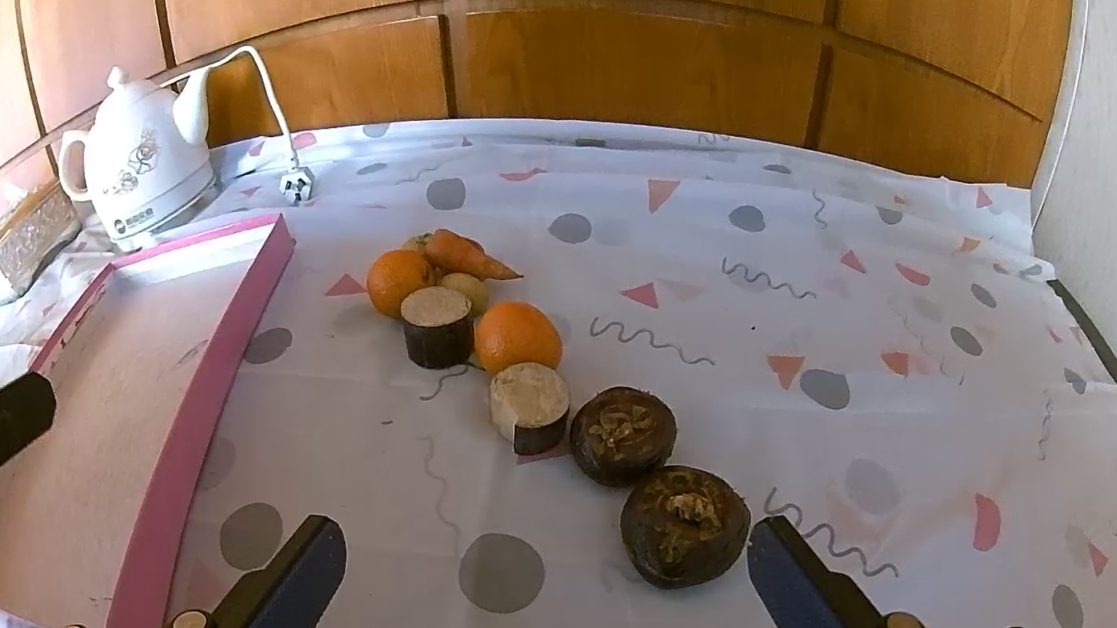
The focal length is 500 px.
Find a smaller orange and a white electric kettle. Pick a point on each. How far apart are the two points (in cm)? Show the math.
Smaller orange: pixel (514, 330), depth ~ 21.6 cm
White electric kettle: pixel (146, 160), depth ~ 33.3 cm
Offset in the image plane ~ 42.0 cm
Depth offset = 33.3 - 21.6 = 11.7 cm
Straight-line distance = sqrt(offset in the image plane**2 + depth offset**2) = sqrt(42.0**2 + 11.7**2) = 43.6 cm
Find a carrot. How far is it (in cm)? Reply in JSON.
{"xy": [446, 251], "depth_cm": 25.9}
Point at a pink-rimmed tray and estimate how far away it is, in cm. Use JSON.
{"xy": [164, 298], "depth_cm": 28.8}
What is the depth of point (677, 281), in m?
0.297
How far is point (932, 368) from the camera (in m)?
0.240
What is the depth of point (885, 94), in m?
0.380
